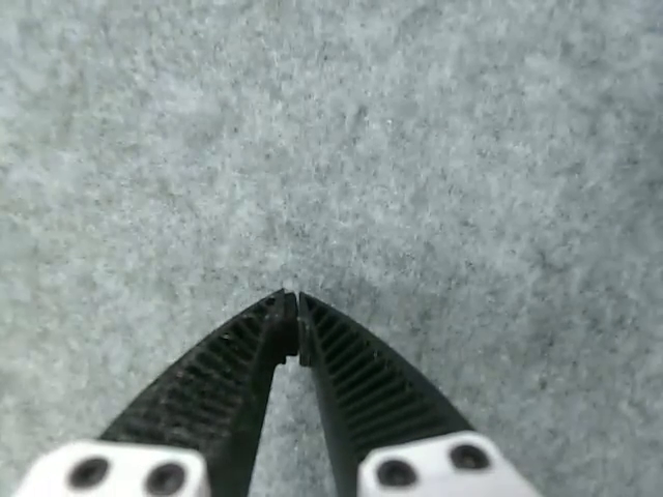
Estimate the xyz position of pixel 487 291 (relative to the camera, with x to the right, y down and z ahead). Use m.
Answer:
(0.047, 0.014, 0.135)

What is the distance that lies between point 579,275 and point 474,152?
4.6 centimetres

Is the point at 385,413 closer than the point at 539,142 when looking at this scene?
Yes

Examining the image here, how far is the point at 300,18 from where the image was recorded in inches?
5.53

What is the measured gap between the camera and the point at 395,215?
137mm

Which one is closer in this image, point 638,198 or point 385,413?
point 385,413

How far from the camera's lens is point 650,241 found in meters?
0.134

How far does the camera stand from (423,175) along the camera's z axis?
0.450ft

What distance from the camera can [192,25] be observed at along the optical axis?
0.466ft

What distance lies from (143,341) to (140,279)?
18 mm

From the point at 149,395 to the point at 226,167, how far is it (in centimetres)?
7.1

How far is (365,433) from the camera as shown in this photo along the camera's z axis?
0.279 ft

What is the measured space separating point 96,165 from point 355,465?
11.4cm

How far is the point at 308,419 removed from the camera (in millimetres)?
135

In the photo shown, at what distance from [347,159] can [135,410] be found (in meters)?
0.086

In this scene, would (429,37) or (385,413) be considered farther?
(429,37)

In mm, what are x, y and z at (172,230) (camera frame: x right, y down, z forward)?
(-45, -4, 140)

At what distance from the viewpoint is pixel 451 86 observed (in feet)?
0.452

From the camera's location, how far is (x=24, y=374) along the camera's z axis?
0.458 ft

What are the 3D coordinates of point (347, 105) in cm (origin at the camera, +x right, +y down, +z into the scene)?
(0.7, -4.1, 13.9)

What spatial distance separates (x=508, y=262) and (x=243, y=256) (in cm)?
7.7
